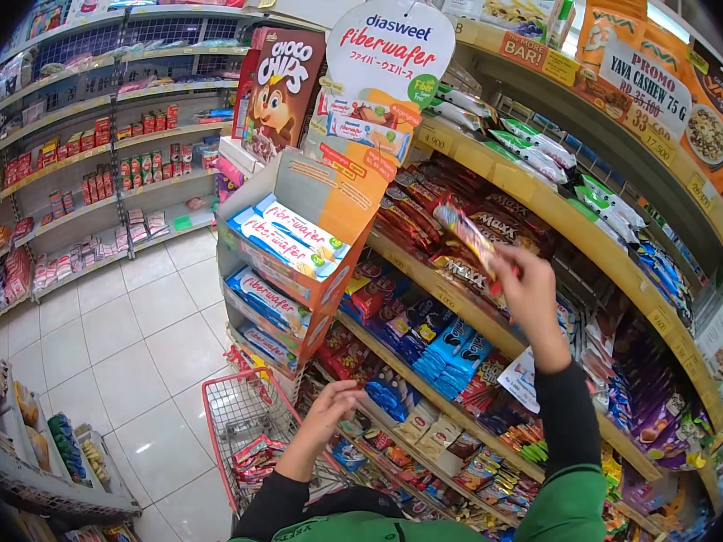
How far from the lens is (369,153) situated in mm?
287

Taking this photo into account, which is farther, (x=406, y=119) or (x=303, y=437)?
(x=303, y=437)

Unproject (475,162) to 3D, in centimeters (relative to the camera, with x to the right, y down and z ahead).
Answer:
(14.6, -14.1, 31.8)

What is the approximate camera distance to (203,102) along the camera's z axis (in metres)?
1.323

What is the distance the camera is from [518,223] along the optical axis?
0.424 metres

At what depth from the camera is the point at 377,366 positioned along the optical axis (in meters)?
0.726

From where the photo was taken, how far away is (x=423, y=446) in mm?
607

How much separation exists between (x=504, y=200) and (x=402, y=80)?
317 mm

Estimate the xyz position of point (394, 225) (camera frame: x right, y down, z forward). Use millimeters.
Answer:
(53, -73, 447)

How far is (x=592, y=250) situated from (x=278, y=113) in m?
0.490

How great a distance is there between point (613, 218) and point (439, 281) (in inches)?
11.01

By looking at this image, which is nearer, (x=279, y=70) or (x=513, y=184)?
(x=513, y=184)

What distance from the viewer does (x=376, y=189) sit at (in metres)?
0.292

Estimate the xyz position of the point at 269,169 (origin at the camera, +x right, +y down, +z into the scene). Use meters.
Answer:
(-0.115, -0.127, 0.318)

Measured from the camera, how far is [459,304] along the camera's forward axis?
0.413 metres

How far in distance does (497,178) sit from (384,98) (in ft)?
0.555

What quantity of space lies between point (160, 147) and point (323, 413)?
161.9 cm

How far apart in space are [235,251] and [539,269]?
1.081 feet

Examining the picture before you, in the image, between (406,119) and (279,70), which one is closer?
(406,119)

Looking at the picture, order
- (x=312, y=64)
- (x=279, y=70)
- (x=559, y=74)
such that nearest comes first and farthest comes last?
(x=559, y=74) → (x=312, y=64) → (x=279, y=70)

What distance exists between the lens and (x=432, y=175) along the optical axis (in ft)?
1.661

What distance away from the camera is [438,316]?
55.1 centimetres

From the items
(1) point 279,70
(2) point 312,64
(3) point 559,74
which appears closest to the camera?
(3) point 559,74
